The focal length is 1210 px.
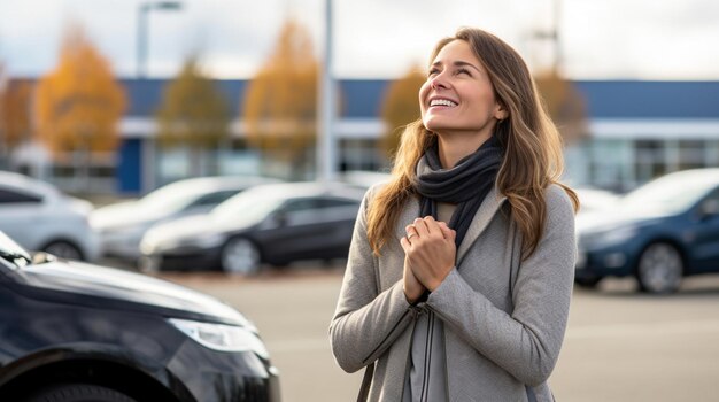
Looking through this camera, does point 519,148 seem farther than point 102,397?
No

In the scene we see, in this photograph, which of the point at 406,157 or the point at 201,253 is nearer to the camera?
the point at 406,157

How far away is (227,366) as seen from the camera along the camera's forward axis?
184 inches

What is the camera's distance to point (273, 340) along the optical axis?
10.5 metres

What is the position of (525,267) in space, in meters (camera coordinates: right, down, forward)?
(0.36, 0.15, 2.66)

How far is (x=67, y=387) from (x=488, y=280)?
2303 mm

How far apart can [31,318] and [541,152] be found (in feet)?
7.75

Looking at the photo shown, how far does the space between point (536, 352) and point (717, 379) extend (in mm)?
6403

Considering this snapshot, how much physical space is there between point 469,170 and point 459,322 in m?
0.34

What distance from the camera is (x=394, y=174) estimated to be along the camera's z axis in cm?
291

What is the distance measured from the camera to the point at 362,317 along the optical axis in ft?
9.03

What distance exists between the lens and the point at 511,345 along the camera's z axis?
8.49 feet

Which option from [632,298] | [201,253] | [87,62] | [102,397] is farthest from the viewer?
[87,62]

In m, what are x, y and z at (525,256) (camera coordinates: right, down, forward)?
(0.37, 0.12, 2.66)

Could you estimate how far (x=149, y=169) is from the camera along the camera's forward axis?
1967 inches

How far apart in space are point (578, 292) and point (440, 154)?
12.6m

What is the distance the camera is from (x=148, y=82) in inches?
1991

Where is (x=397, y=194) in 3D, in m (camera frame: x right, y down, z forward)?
(0.09, -0.01, 2.80)

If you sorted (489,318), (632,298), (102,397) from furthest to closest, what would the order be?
(632,298) > (102,397) > (489,318)

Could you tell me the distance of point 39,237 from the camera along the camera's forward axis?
17.1 m

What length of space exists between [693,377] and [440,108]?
649 centimetres

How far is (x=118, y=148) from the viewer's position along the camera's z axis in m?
49.2

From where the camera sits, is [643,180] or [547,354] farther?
[643,180]
